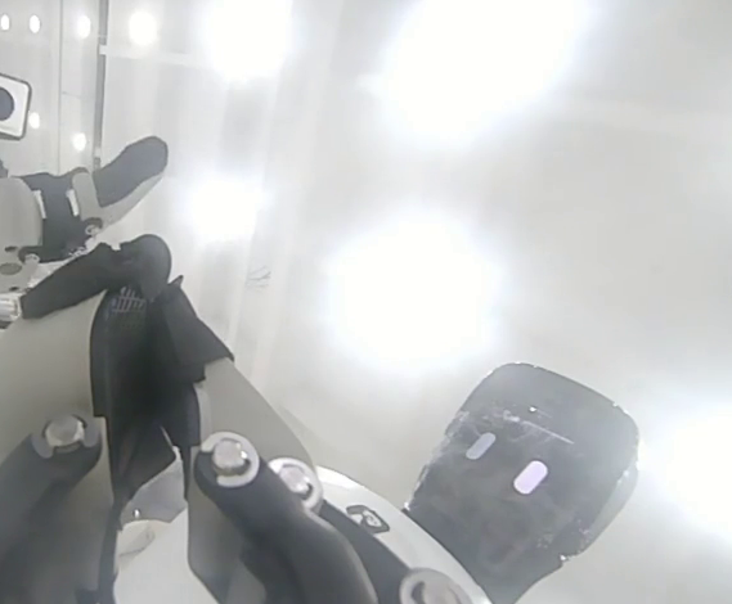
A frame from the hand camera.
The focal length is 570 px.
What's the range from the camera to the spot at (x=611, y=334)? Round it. 378cm.
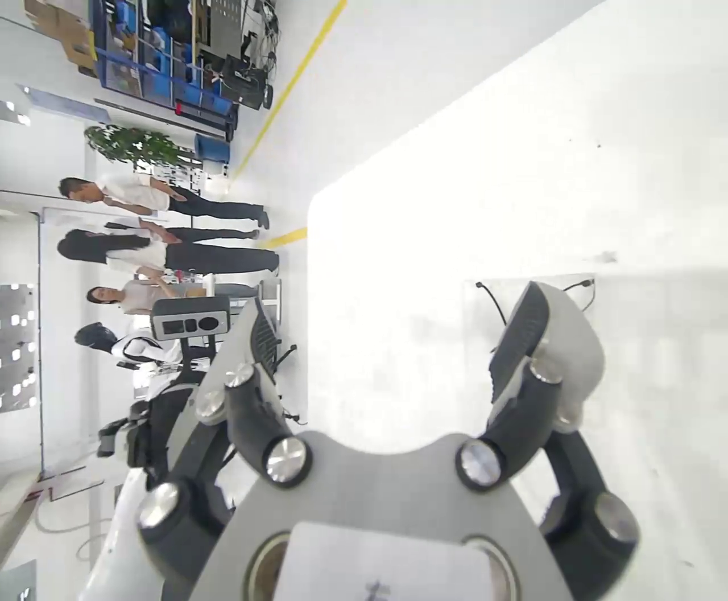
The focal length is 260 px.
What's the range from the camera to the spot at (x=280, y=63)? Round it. 273cm.
